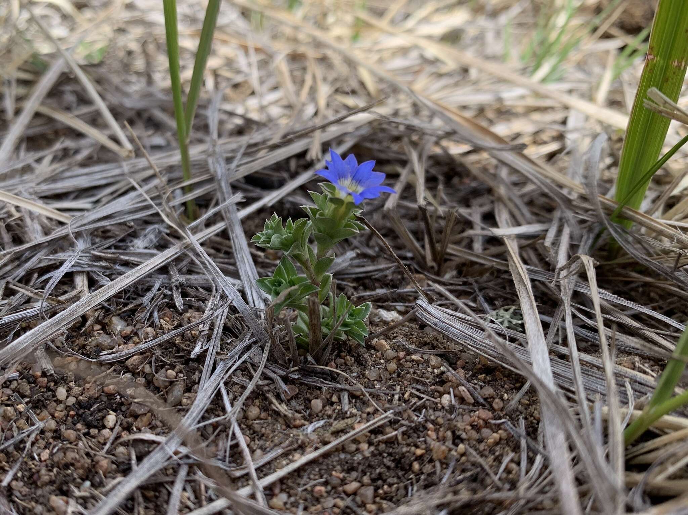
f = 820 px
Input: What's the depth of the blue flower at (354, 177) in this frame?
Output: 17.5 cm
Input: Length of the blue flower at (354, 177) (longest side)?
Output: 1.6 cm
